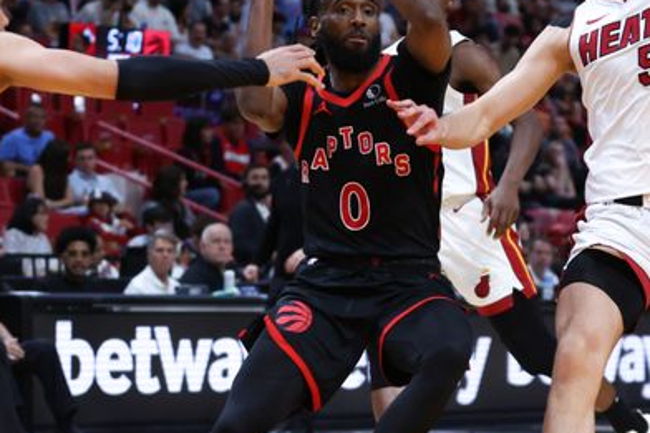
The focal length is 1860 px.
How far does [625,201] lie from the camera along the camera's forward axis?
228 inches

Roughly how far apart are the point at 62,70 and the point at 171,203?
11.0 meters

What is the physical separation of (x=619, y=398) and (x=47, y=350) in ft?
14.9

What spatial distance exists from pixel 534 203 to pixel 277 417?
13216 millimetres

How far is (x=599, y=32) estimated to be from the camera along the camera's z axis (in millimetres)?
5898

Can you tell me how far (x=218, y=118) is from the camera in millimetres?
19172

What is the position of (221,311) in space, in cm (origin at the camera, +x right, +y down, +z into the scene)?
(-74, 68, 1331)

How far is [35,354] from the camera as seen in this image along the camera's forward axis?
1201 centimetres

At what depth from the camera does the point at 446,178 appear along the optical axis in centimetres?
831

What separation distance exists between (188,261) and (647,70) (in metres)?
9.32

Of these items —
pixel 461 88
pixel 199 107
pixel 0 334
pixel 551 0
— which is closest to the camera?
pixel 461 88

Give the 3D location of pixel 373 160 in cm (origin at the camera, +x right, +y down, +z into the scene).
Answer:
(16, -19, 618)

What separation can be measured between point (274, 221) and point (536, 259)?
4.79 meters

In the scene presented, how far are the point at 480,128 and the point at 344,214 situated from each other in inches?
21.7

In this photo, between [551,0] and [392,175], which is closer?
[392,175]

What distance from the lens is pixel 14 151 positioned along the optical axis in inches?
631

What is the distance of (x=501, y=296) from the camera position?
812 cm

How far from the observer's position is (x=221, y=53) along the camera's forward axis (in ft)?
62.4

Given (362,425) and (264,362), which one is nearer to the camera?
(264,362)

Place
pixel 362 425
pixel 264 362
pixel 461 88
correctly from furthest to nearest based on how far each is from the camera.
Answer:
pixel 362 425
pixel 461 88
pixel 264 362

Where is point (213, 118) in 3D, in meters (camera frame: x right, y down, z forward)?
(-1.15, -1.00, 19.03)

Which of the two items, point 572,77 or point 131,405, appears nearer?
point 131,405

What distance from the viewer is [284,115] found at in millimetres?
6294
